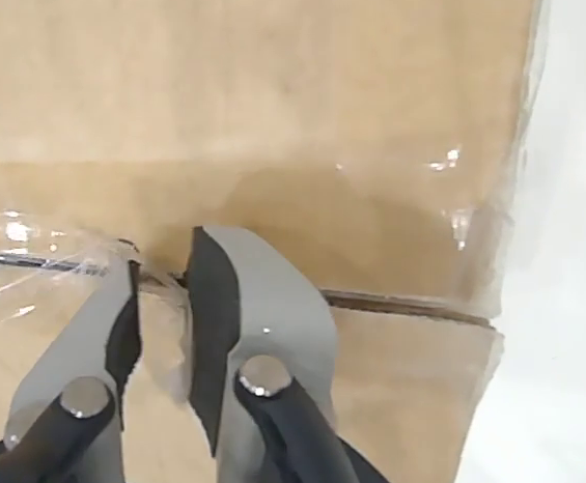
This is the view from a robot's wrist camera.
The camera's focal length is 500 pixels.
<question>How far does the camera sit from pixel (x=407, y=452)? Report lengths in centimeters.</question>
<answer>The estimated depth of pixel (x=407, y=452) from the camera is 15 cm.</answer>
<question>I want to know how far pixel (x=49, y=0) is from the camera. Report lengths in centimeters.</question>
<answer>Measured from the camera, pixel (x=49, y=0) is 11 cm away.</answer>
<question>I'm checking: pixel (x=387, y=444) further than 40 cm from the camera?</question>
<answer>No</answer>
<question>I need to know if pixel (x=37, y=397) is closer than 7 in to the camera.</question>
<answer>Yes</answer>
